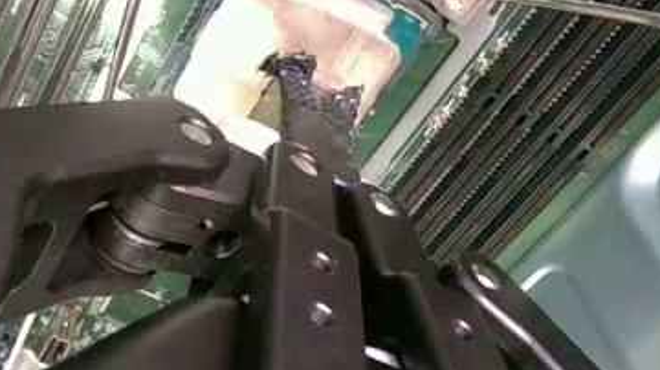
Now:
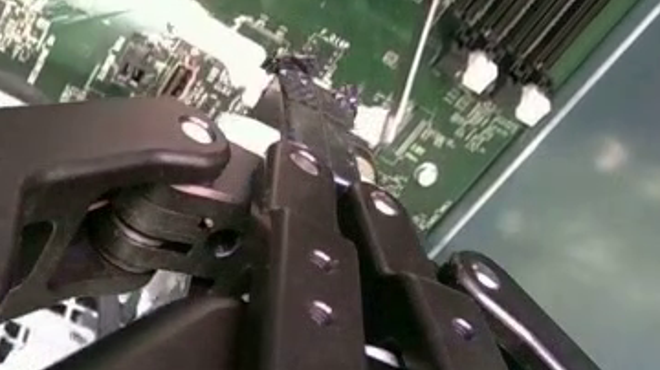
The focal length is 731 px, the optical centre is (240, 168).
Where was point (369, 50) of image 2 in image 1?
hidden
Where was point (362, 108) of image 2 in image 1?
hidden
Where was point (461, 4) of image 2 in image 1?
hidden
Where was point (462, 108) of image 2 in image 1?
hidden
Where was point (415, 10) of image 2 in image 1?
hidden
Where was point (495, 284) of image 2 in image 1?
on the gripper
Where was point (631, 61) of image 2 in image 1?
hidden
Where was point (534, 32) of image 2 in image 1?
hidden
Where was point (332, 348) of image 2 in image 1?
on the gripper
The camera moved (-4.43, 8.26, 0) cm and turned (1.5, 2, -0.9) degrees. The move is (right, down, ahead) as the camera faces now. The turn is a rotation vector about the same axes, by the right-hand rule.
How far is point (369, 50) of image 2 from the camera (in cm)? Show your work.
Same point in image 1: hidden, so can't triangulate
Depth ≈ 21.9 cm
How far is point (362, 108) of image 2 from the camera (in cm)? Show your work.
Same point in image 1: hidden, so can't triangulate
Depth ≈ 22.9 cm
